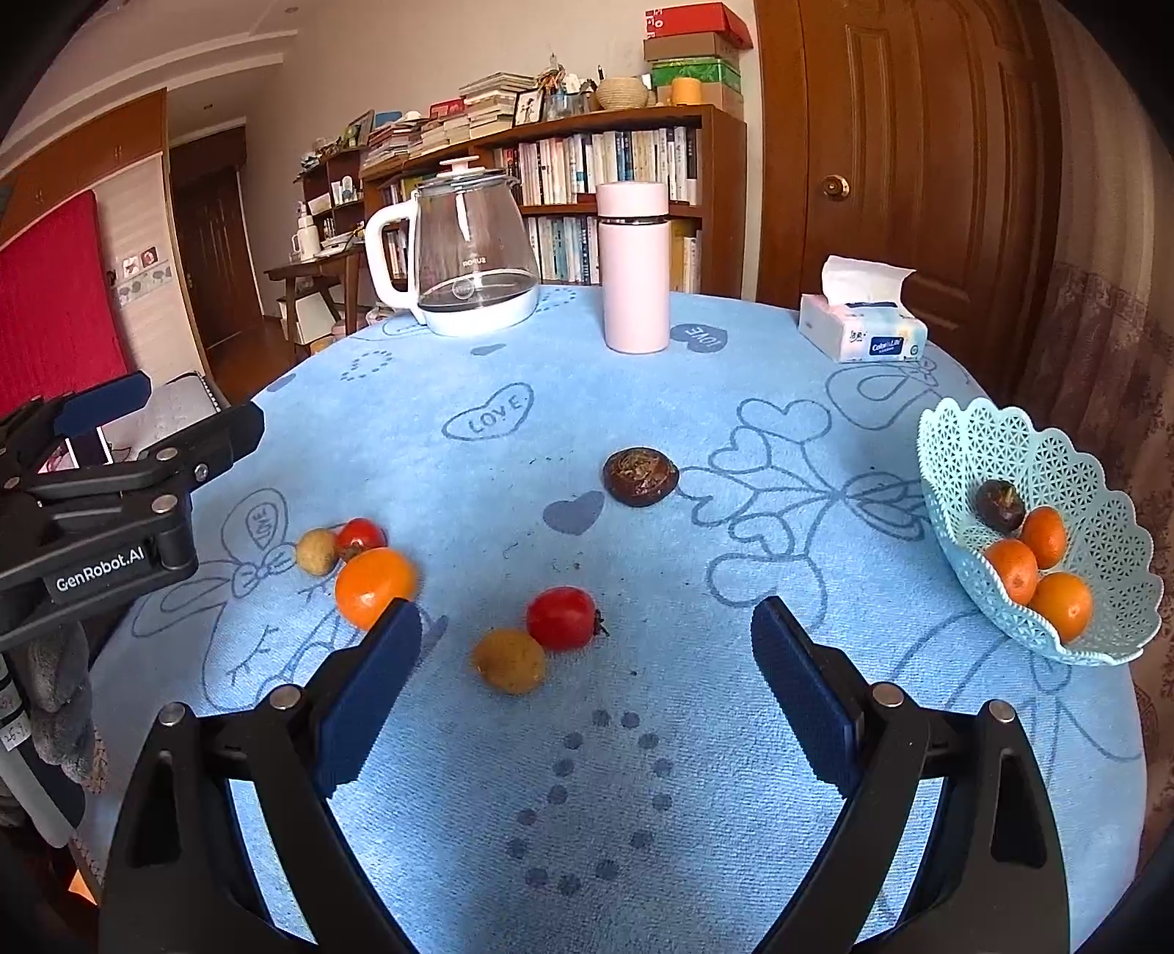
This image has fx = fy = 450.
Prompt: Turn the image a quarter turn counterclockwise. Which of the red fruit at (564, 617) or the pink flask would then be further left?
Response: The pink flask.

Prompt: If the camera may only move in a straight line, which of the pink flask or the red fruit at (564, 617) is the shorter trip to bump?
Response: The red fruit.

